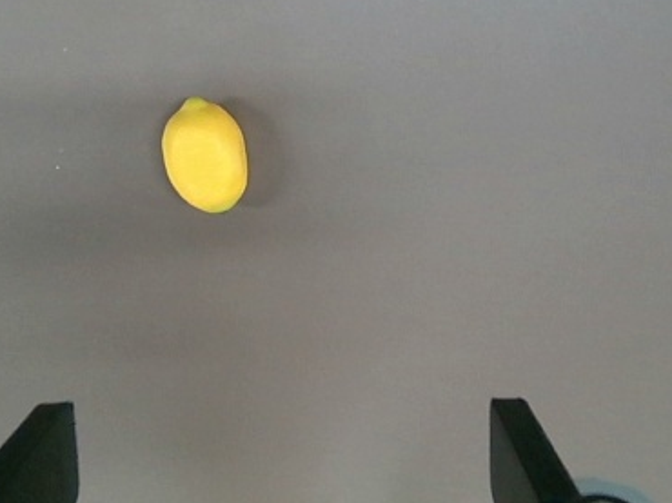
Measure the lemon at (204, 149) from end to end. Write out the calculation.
Physical size ~ 8.3 cm
Edge pixels: (204, 100), (204, 209)
Size in the image = 209 - 100 = 109 px
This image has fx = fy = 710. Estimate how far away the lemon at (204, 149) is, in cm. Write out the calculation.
Distance = focal length * physical size / size in the image = 710 * 8.3 / 109 = 54.1 cm
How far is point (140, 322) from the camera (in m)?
0.615
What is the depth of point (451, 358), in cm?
61.8
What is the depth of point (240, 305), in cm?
61.1
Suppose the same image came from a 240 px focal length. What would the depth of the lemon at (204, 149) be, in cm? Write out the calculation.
Distance = focal length * physical size / size in the image = 240 * 8.3 / 109 = 18.3 cm
